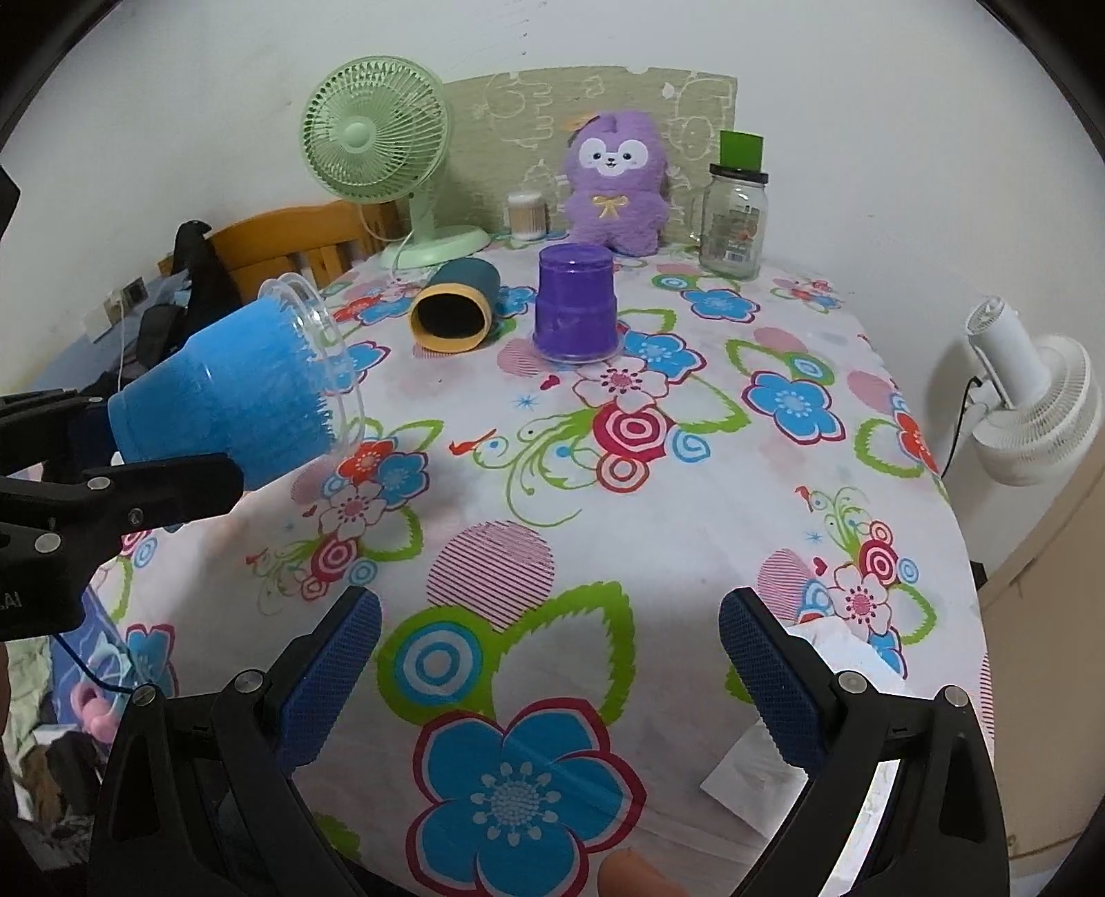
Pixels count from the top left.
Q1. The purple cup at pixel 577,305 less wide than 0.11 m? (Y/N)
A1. Y

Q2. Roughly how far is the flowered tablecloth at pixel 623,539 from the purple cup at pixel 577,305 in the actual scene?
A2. Roughly 0.166 m in a straight line.

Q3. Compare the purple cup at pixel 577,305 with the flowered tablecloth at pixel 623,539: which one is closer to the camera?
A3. It's the flowered tablecloth.

